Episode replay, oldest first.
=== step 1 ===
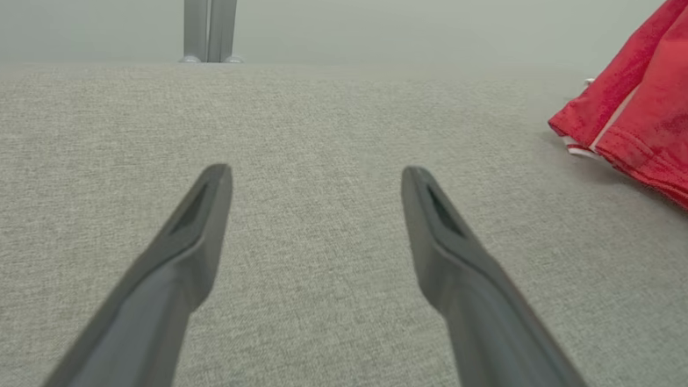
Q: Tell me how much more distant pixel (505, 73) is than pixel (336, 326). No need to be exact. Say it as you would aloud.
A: thirteen inches
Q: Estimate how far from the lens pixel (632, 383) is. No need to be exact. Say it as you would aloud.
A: eight inches
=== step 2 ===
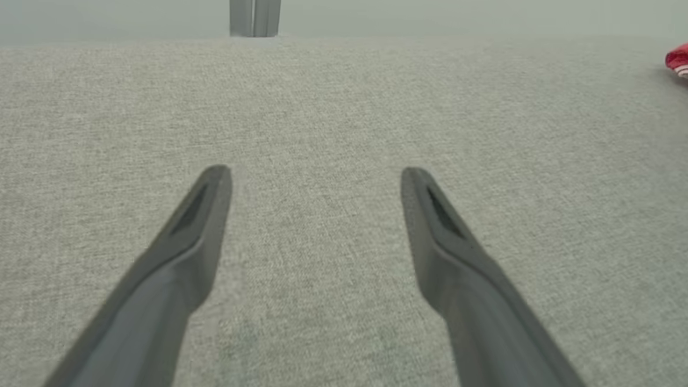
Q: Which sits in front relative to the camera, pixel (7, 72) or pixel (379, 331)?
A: pixel (379, 331)
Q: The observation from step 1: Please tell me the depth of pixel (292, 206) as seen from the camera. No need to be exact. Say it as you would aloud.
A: nine inches
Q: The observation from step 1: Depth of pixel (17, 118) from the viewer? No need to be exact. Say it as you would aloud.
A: nine inches
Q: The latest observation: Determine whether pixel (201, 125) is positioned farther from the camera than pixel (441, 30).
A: no
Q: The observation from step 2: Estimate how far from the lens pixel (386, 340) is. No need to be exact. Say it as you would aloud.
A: six inches
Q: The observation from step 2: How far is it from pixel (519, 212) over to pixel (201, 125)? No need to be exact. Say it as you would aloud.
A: six inches
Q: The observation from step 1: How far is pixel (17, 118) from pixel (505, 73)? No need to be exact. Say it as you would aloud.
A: nineteen inches
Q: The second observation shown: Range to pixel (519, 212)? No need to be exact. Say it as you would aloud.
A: eight inches
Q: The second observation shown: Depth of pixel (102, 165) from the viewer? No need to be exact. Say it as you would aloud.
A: seven inches
